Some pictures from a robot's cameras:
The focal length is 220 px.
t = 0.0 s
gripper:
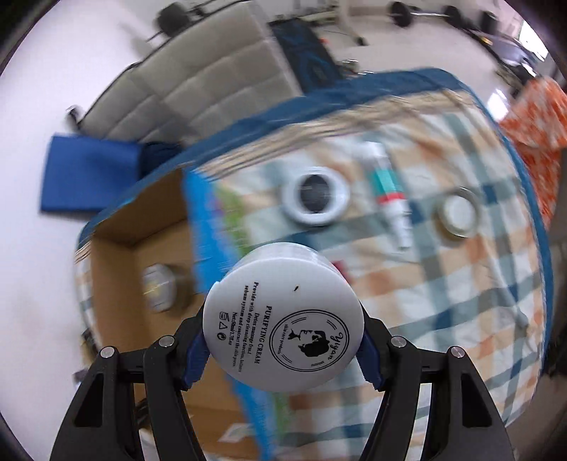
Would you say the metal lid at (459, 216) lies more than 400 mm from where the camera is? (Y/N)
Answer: N
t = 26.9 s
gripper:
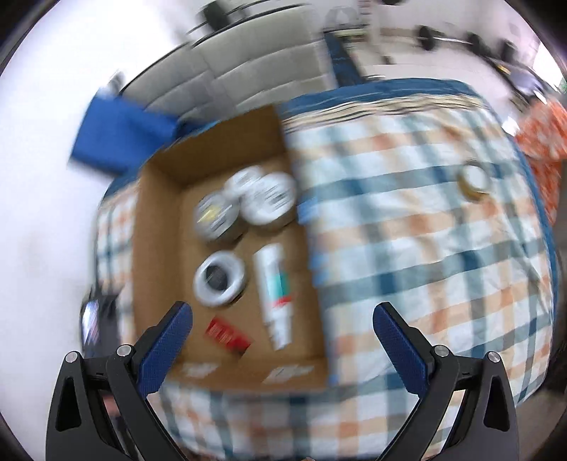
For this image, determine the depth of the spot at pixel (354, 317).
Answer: 280 mm
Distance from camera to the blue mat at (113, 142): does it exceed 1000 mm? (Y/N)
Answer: N
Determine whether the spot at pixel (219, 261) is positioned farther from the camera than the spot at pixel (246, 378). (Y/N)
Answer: Y
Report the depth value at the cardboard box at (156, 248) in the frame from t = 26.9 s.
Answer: 318 mm
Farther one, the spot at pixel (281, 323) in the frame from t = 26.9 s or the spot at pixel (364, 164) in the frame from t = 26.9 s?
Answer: the spot at pixel (364, 164) in the frame from t = 26.9 s
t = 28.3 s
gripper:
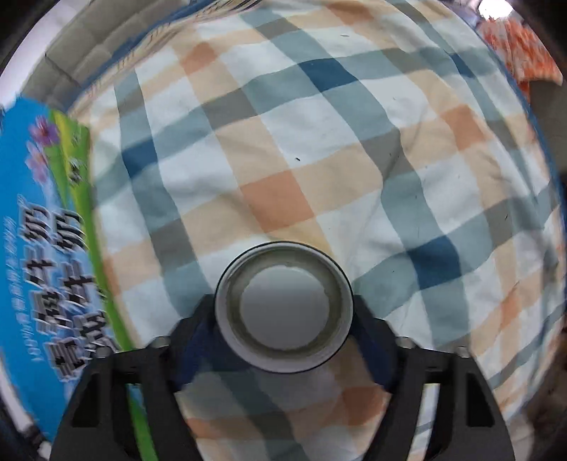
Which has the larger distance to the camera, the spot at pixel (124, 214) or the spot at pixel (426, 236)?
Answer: the spot at pixel (124, 214)
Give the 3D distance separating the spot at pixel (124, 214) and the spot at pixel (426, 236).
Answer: 208 mm
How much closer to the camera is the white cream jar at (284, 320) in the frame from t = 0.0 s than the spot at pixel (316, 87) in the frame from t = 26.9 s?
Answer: 595 mm
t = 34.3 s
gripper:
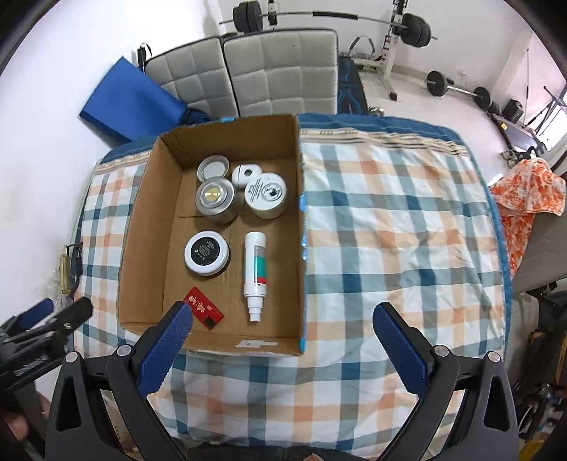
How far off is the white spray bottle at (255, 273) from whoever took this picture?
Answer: 319 mm
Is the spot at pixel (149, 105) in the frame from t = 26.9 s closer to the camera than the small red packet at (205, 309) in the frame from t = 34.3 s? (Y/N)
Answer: N
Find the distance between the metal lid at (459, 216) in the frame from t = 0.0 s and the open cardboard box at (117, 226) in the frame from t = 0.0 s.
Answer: 496 mm
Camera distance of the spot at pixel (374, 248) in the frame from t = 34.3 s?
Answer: 352 mm
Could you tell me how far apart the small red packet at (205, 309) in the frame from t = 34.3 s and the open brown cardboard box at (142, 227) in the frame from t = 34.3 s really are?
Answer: 171 mm
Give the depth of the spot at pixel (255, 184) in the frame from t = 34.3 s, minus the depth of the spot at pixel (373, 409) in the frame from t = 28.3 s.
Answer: 245 mm
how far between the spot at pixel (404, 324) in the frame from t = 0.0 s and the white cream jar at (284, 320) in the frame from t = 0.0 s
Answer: 228 mm
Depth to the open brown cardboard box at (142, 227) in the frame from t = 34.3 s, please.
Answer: 306 mm
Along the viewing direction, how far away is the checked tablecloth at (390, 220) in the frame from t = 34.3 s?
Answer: 363 mm
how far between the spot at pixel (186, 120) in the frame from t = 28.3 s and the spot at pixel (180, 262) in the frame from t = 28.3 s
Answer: 100 mm
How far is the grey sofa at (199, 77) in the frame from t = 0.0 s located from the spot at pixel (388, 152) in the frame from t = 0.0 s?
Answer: 601 mm
